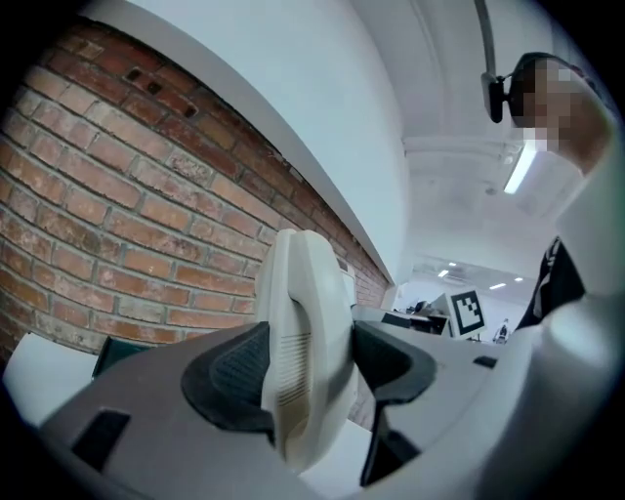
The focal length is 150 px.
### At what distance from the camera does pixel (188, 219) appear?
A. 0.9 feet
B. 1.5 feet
A. 0.9 feet

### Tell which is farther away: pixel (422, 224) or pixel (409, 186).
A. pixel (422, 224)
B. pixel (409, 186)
A. pixel (422, 224)

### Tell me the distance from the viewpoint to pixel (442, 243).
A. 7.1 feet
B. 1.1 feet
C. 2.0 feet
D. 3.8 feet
A. 7.1 feet

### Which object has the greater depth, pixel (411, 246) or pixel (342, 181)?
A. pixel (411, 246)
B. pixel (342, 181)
A. pixel (411, 246)

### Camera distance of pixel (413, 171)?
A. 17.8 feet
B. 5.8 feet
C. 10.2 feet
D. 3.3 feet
B. 5.8 feet

